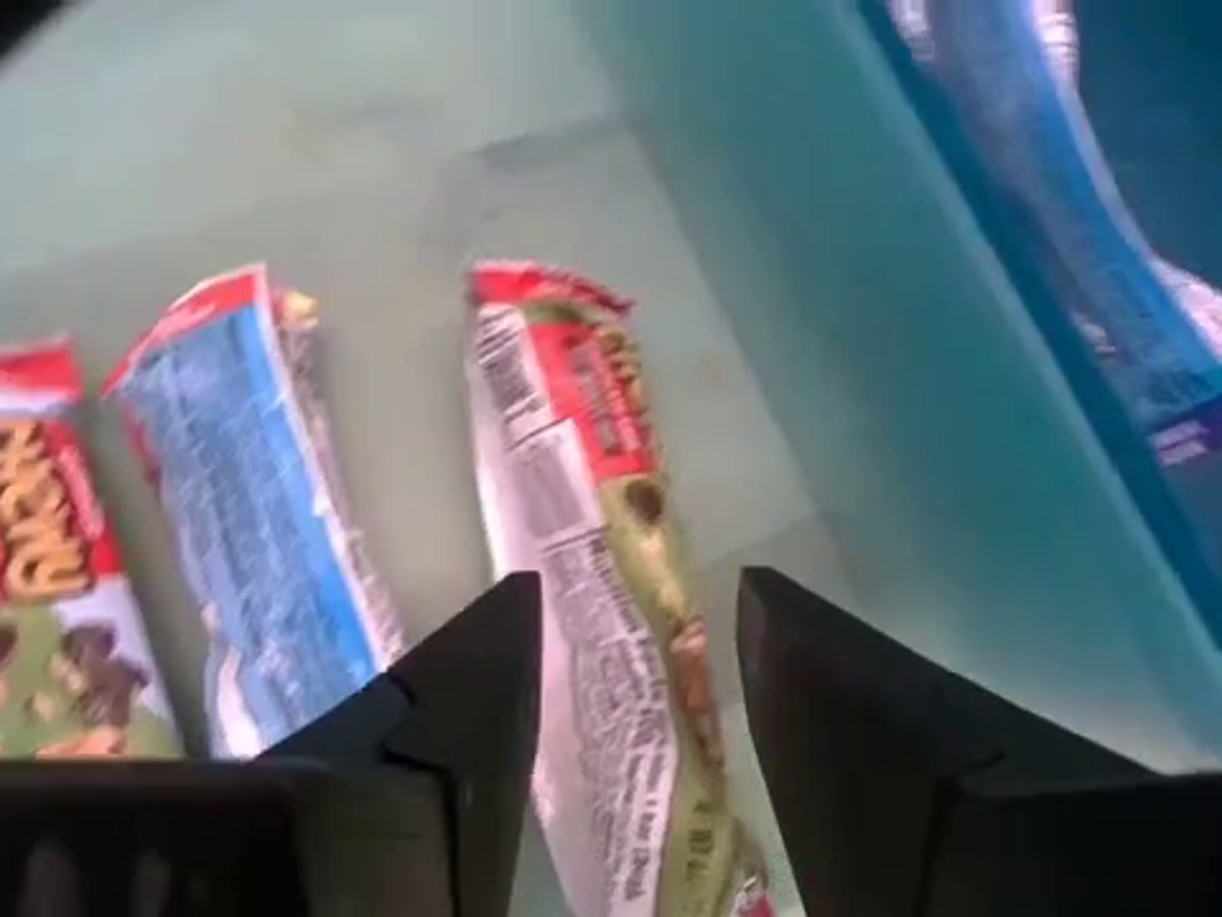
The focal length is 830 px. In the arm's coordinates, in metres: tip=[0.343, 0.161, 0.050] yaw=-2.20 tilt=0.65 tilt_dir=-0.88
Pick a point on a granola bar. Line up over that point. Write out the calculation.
Granola bar: at (591, 546)
Where the gripper would land: (615, 623)
Gap right in the picture ≈ -0.003 m
Gap up in the picture ≈ 0.013 m
Picture right, in the arm's axes = (cos(yaw), sin(yaw)) = (cos(-2.20), sin(-2.20)) = (-0.589, -0.808)
Picture up, in the arm's axes = (-sin(yaw), cos(yaw)) = (0.808, -0.589)
Move = gap right × picture right + gap up × picture up = -0.003 × (-0.589, -0.808) + 0.013 × (0.808, -0.589) = (0.012, -0.005) m
Goal = tip + move = (0.343, 0.161) + (0.012, -0.005) = (0.355, 0.156) m
Distance to move = √(0.012² + (-0.005)²) = 0.013 m
Already lined up (within 0.02 m)? 0.013 < 0.02, so yes
